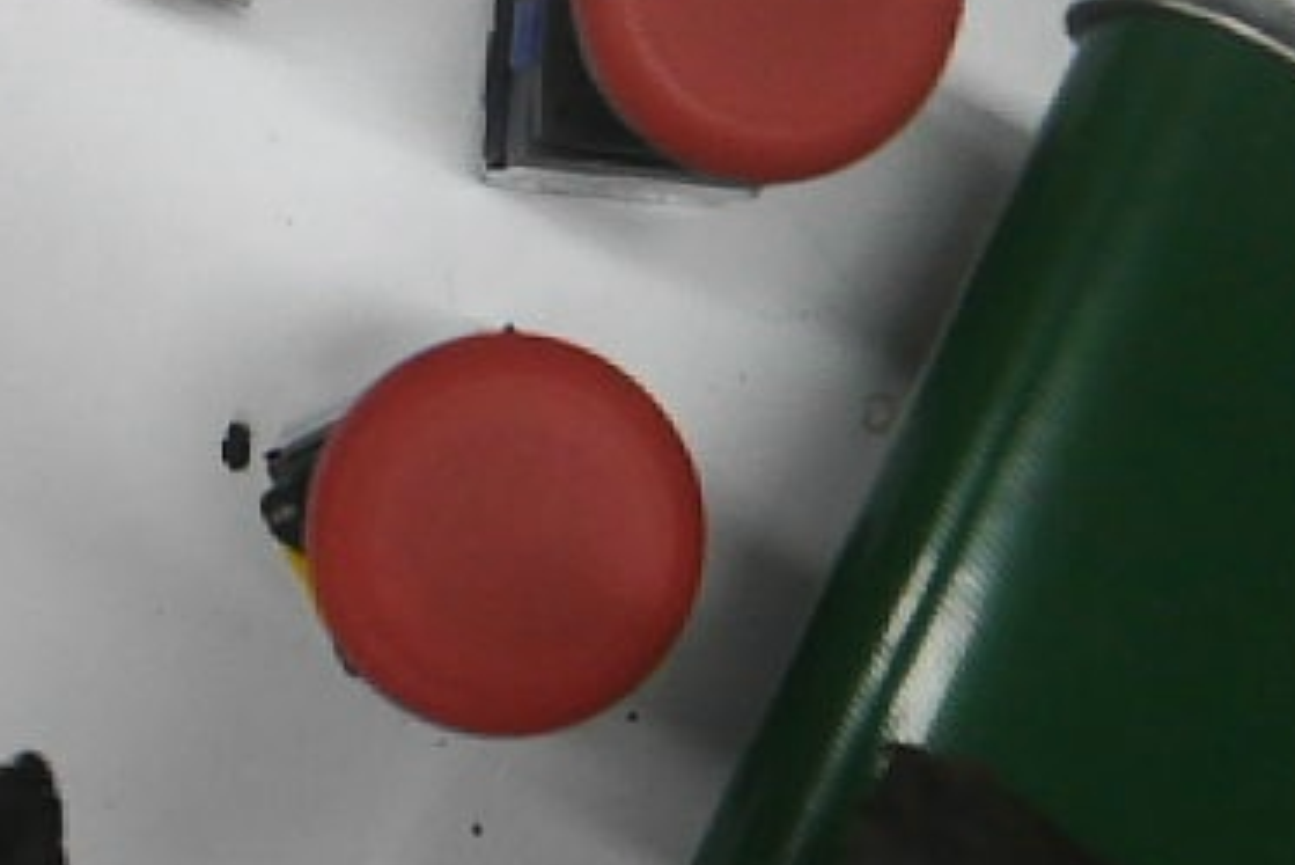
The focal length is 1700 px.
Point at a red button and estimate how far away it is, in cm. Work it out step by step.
Position in the image: (508, 508)
Opposite edges: (457, 341), (554, 728)
Size in the image = √((554 − 457)² + (728 − 341)²) = 399 px
Actual size ≈ 3.8 cm
Depth = focal length × actual size / size in the image = 1700 × 3.8 / 399 = 16.2 cm
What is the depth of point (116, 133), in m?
0.226
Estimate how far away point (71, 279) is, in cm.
22.6
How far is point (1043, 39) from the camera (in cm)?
24.2
